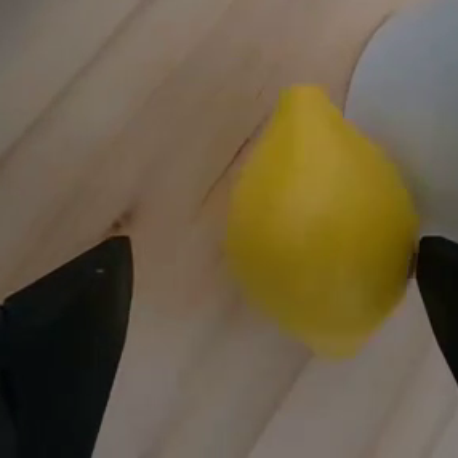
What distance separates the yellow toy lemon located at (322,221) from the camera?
That's 10.7 centimetres.
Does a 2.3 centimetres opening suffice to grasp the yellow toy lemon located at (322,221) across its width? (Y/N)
N
